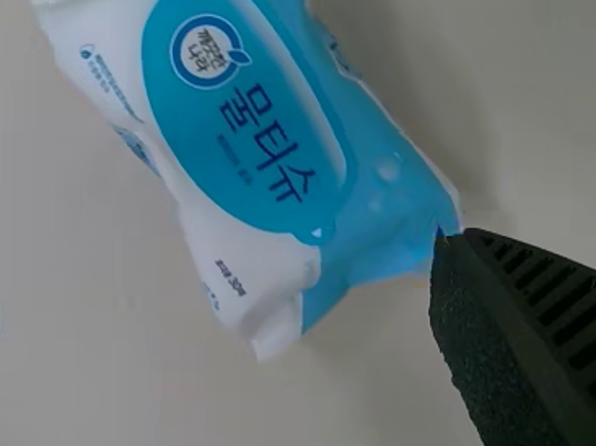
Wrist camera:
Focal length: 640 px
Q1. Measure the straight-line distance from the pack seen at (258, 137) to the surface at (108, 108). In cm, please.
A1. 4.5 centimetres

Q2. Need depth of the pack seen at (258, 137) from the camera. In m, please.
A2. 0.181 metres

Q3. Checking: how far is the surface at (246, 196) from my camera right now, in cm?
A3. 18.6 centimetres

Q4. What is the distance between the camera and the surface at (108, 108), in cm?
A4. 18.4 centimetres

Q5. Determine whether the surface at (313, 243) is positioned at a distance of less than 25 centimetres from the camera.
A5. yes

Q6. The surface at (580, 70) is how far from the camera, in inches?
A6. 9.2 inches

